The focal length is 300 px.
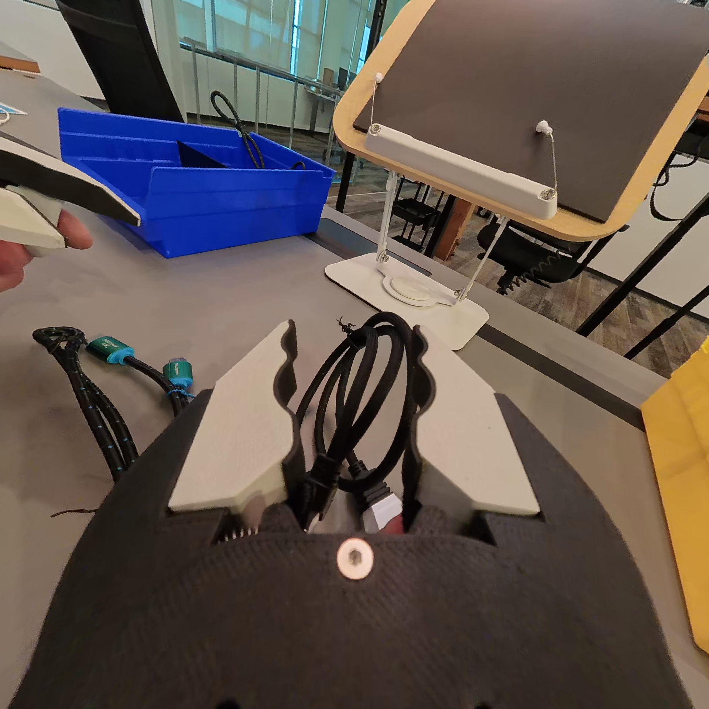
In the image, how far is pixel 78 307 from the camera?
271mm

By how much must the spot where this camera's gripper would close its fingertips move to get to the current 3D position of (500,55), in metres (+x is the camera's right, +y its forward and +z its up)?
(0.161, 0.177, 0.316)

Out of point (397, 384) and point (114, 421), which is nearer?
point (114, 421)

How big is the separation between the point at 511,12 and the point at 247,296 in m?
0.442

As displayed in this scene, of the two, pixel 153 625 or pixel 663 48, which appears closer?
pixel 153 625

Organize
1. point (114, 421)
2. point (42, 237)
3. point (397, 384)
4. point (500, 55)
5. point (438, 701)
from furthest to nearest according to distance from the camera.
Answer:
point (500, 55) → point (397, 384) → point (114, 421) → point (42, 237) → point (438, 701)

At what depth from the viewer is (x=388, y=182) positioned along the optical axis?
1.203ft

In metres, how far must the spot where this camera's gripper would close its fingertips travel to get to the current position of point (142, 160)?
0.506

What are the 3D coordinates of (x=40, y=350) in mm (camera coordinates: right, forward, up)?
(-241, 228, 3)

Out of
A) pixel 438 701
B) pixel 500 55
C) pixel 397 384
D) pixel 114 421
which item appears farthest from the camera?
pixel 500 55

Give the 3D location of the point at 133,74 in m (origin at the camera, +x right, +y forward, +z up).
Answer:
(-0.673, 0.907, 0.855)

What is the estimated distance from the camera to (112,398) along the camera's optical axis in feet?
0.706

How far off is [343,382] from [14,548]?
191 millimetres

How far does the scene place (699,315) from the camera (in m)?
3.309

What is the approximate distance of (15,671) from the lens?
0.120m

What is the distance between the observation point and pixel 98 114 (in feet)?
1.263

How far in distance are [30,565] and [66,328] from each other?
17.4 cm

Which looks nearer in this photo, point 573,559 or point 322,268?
point 573,559

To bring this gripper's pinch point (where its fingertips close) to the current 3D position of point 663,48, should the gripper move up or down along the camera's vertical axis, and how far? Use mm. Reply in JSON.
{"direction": "up", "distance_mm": 294}

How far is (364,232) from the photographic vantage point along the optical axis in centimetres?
60.9

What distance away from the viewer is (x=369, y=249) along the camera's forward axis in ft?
1.787

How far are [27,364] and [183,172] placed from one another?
225 millimetres

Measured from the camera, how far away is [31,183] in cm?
16.6

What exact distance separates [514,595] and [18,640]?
203 millimetres

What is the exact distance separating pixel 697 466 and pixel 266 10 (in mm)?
6884

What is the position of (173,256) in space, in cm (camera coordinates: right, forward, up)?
(-22.2, 36.4, 12.1)

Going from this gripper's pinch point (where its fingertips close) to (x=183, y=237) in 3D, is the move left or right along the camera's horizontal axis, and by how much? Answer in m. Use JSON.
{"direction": "left", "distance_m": 0.206}
